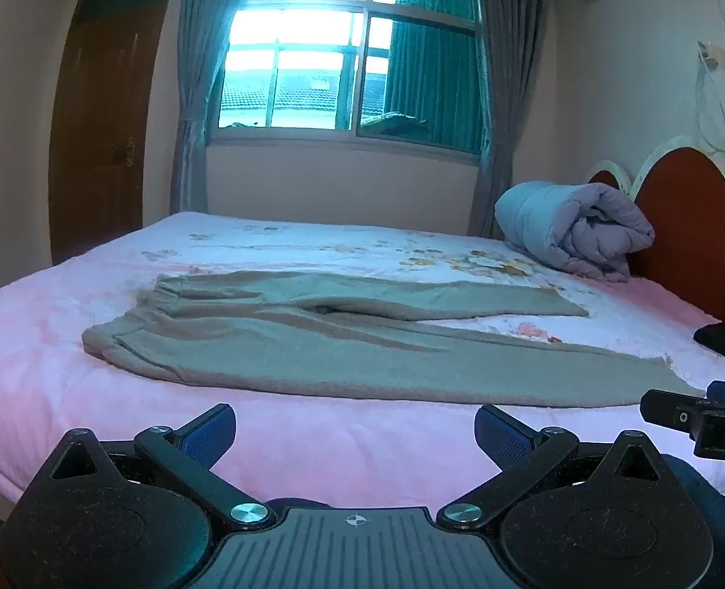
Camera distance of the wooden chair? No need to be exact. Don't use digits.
not in this picture
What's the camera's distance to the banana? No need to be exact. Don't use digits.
no banana in view
The surface at (109,367) further away than the surface at (266,483)? True or false?
true
Estimate depth: the waistband. No need to be exact. Don't use digits.
forty-two centimetres
